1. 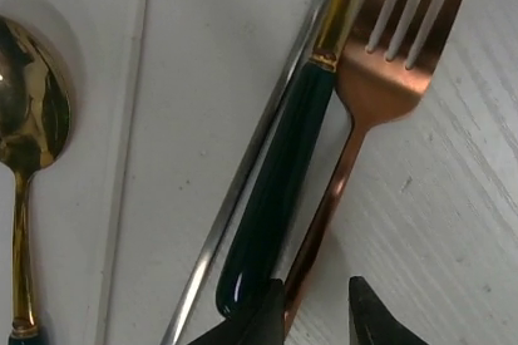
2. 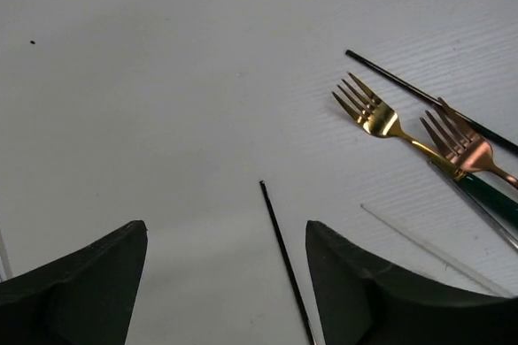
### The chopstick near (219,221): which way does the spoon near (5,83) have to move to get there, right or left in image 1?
right

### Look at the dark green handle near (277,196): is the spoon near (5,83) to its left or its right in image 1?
left

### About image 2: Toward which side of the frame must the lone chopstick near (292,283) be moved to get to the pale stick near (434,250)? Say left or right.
right

